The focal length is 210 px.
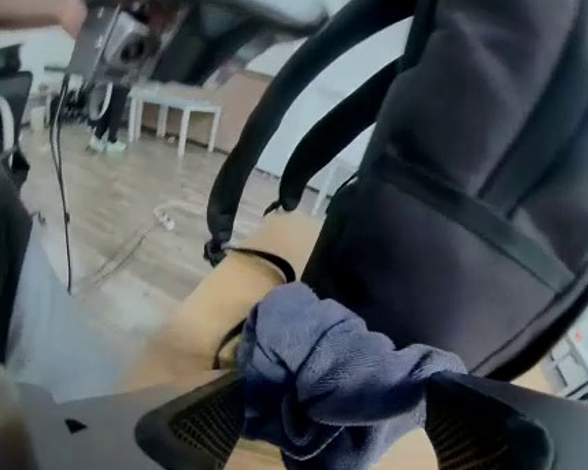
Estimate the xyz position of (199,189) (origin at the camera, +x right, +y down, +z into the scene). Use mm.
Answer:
(-983, -483, 2144)

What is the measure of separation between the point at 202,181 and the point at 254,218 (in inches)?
33.72

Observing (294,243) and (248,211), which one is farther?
(248,211)

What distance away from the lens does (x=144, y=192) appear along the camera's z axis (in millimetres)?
1764

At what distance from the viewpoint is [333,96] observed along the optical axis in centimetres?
262.6

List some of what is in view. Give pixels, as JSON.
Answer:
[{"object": "backpack", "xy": [499, 144]}, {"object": "cloth", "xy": [321, 363]}]

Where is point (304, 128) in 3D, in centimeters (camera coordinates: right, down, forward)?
(12.1, -152.8, 288.0)

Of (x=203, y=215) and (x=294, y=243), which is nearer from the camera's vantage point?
(x=294, y=243)

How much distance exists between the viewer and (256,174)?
3.176 m

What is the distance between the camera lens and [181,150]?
9.390 ft

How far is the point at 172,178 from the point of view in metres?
2.157

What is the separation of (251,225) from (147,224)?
0.840m

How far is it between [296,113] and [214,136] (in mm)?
1415

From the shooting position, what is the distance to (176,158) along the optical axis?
8.855ft

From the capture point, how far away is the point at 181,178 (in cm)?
222.5

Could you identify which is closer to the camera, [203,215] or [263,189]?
[203,215]

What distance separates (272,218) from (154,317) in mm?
901

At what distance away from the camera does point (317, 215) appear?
2639mm
